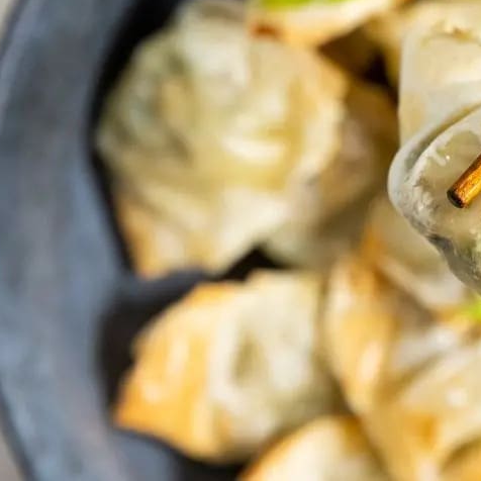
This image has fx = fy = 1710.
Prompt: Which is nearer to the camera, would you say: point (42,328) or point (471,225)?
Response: point (471,225)

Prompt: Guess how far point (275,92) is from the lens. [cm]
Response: 32 centimetres

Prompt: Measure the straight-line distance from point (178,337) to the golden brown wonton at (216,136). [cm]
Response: 4 centimetres

